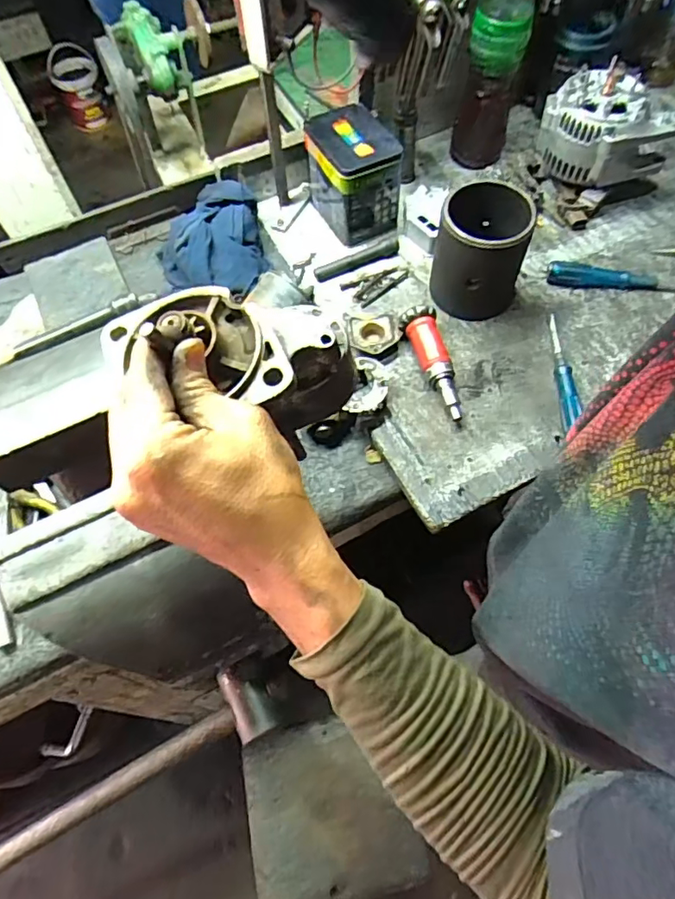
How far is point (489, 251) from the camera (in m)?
0.646
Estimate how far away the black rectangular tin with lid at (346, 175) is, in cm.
79.0
